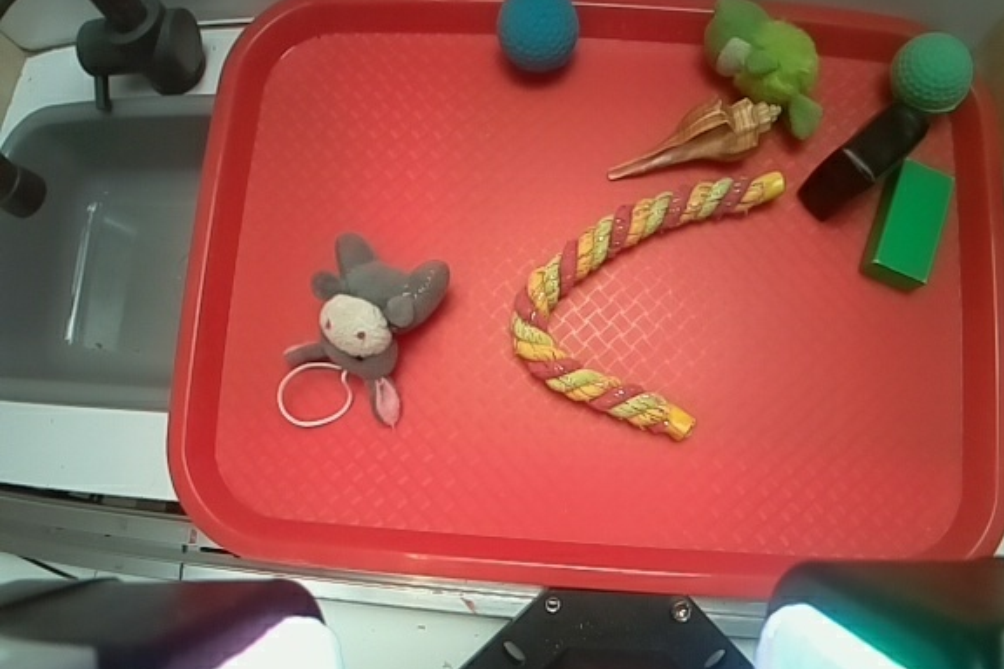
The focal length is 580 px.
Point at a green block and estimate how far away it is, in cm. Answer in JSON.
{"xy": [907, 225], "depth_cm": 27.3}
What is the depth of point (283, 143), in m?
0.300
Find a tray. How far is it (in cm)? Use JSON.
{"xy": [576, 547], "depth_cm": 27.1}
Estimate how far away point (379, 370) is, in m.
0.270
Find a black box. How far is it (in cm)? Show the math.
Pixel: (861, 159)
Edges: (807, 210), (918, 112)
Size in the image = √((918 − 807)² + (210 − 112)²) = 148 px
Real size ≈ 6.5 cm
Distance = focal length × real size / size in the image = 580 × 6.5 / 148 = 25.5 cm
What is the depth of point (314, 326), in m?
0.289
